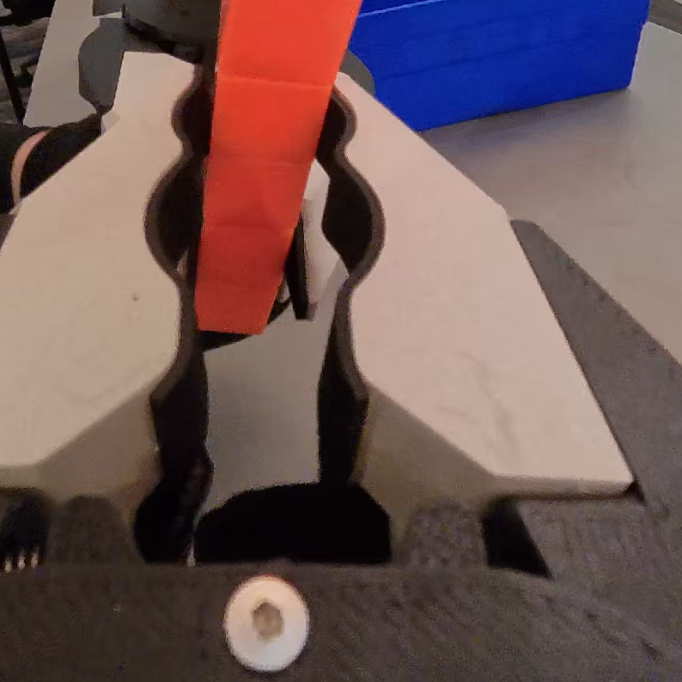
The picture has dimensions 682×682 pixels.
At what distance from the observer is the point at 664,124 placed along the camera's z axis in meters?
0.471

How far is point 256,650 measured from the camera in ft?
0.197

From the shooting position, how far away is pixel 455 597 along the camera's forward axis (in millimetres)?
59

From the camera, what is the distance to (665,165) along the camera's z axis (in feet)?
1.432

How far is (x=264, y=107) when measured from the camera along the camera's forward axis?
0.362 ft

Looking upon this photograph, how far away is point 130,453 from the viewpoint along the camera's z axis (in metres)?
0.072

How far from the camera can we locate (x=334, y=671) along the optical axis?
0.055m

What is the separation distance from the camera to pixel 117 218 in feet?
0.293

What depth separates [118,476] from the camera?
0.239 feet
